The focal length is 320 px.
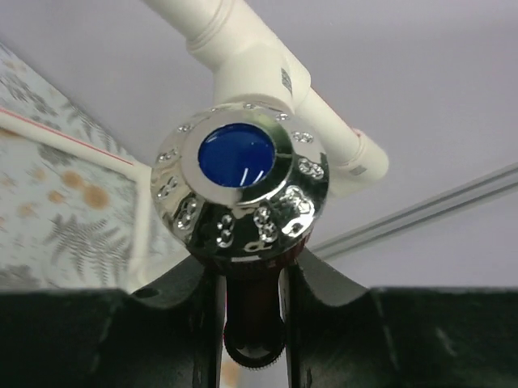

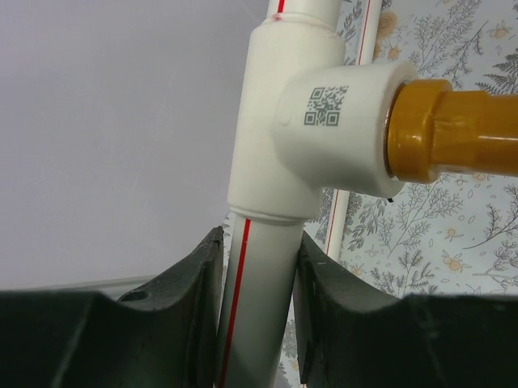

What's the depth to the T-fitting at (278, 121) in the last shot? Maybe 10.0 centimetres.
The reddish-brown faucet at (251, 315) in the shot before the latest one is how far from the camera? I'd estimate 10.1 centimetres.
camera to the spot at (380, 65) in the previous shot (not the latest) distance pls I'd say 42.9 centimetres.
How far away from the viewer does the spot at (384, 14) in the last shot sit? Somewhere near 49.4 centimetres.
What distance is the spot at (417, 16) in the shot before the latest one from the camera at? I'd estimate 38.7 centimetres.
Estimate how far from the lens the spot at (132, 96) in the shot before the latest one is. I'd estimate 51.1 centimetres.
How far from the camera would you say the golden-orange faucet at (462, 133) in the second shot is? 7.4 centimetres.
